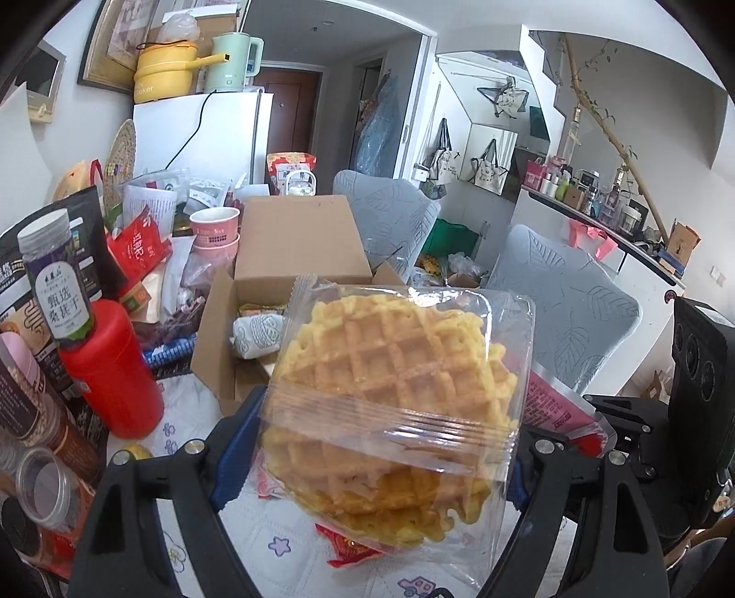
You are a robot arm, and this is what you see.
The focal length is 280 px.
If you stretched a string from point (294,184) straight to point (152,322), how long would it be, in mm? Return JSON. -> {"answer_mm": 542}
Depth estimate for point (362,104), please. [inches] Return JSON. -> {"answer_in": 76.9}
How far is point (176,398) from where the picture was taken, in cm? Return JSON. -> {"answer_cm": 30.3}
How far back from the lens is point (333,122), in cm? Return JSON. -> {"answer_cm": 279.1}
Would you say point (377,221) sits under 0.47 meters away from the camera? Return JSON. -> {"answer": false}
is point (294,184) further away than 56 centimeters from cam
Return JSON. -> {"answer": true}
